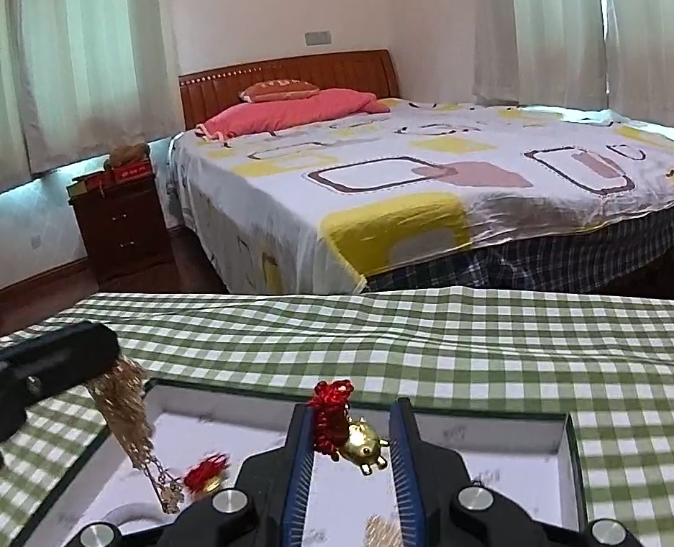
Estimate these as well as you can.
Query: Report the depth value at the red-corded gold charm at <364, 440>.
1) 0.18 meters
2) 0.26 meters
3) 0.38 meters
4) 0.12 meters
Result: 4
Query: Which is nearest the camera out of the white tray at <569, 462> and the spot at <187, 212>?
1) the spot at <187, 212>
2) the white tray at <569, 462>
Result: 2
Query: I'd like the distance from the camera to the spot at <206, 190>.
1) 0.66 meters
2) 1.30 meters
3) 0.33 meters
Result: 2
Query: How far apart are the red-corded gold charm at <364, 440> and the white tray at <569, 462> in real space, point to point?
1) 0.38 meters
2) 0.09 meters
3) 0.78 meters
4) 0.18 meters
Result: 4
